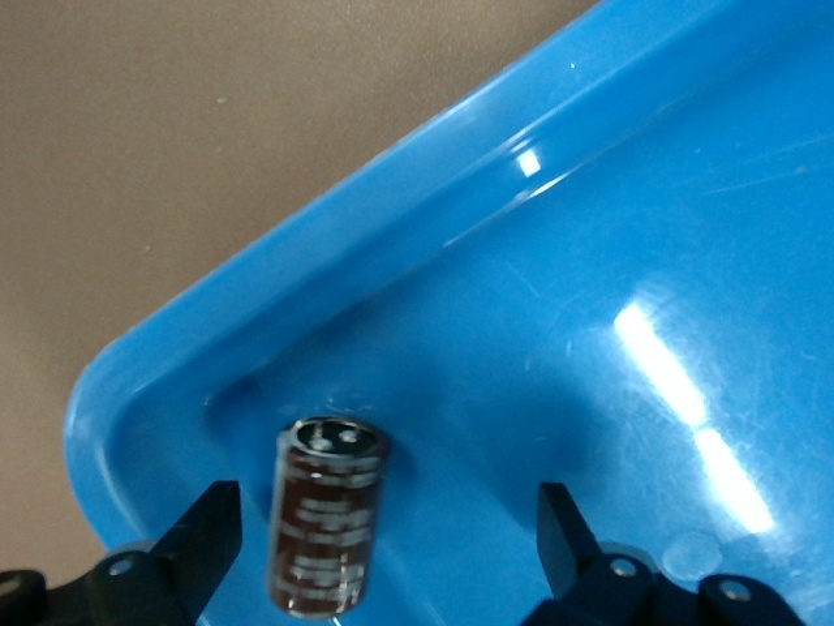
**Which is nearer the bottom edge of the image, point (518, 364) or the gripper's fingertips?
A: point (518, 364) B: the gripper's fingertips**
B

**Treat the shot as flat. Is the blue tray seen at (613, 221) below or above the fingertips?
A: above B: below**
A

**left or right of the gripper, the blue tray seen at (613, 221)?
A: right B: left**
A

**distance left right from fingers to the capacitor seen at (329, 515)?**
1.2 cm to the left.

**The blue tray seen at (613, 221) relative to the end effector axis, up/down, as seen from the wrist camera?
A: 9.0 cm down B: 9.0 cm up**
B

